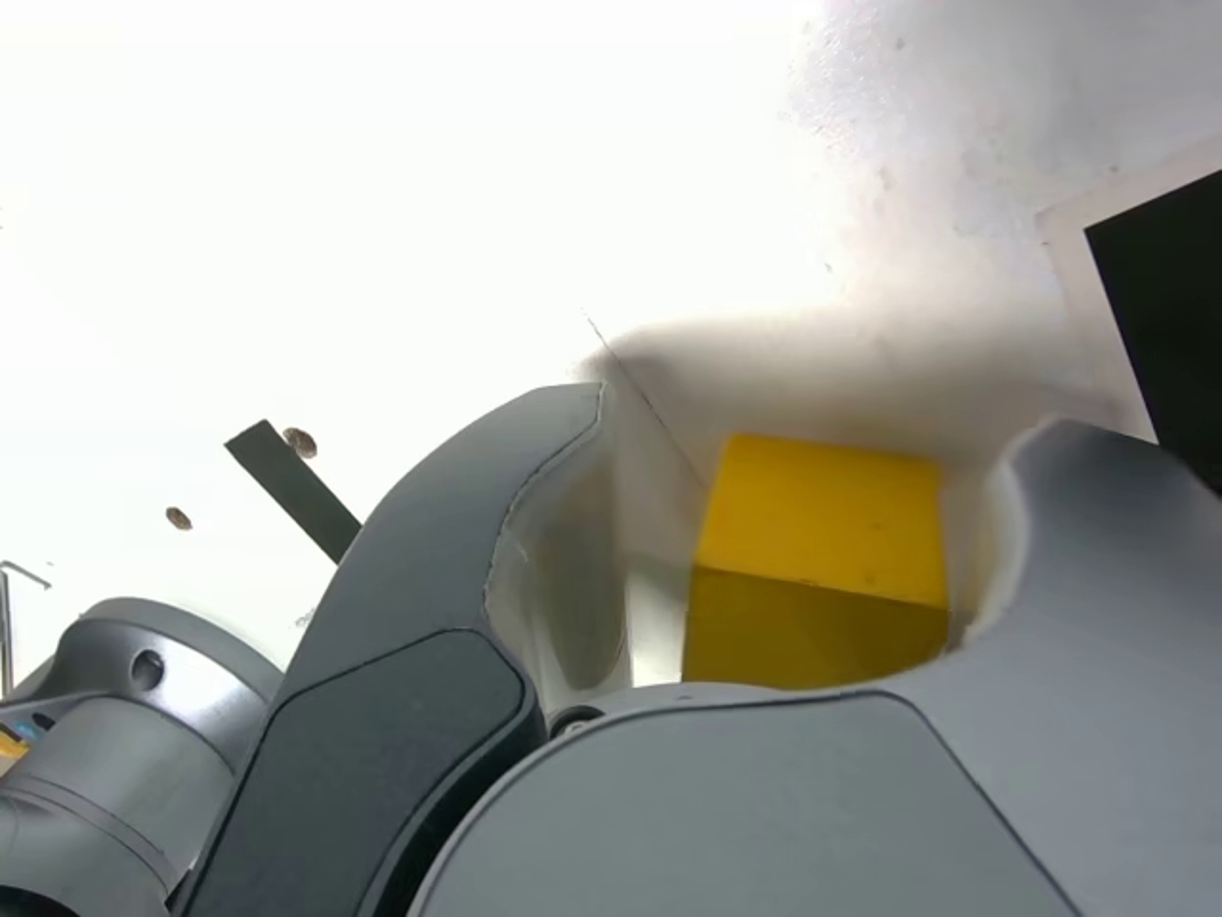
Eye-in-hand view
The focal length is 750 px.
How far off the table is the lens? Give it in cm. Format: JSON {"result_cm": 12.9}
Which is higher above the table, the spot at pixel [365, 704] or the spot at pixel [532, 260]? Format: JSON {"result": "spot at pixel [365, 704]"}
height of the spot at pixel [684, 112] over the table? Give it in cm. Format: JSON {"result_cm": 0.0}
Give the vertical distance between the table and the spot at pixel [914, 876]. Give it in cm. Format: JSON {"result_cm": 10.0}
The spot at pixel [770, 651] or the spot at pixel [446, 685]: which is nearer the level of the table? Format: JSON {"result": "spot at pixel [770, 651]"}
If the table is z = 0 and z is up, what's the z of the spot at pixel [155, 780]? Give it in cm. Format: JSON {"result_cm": 4.0}
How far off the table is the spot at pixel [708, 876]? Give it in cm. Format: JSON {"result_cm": 10.3}
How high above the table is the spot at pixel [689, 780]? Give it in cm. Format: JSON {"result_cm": 9.6}
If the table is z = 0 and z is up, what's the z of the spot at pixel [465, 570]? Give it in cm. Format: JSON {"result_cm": 7.5}
